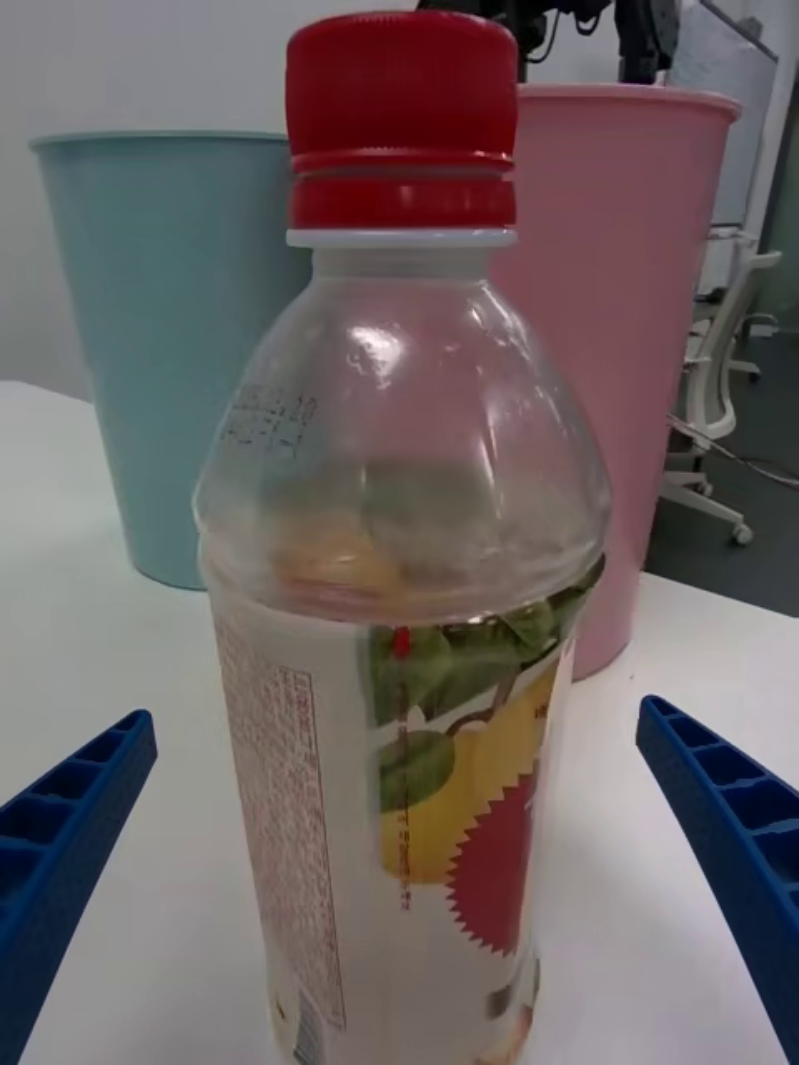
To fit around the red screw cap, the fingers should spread three centimetres.
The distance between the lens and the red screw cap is eight centimetres.
